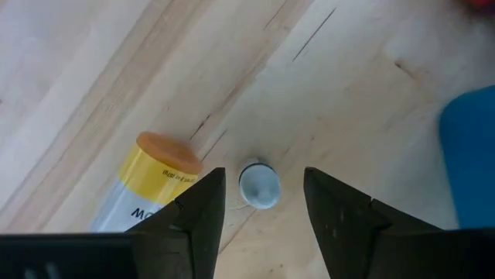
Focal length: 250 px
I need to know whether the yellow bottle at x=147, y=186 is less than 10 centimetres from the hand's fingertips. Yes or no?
Yes.
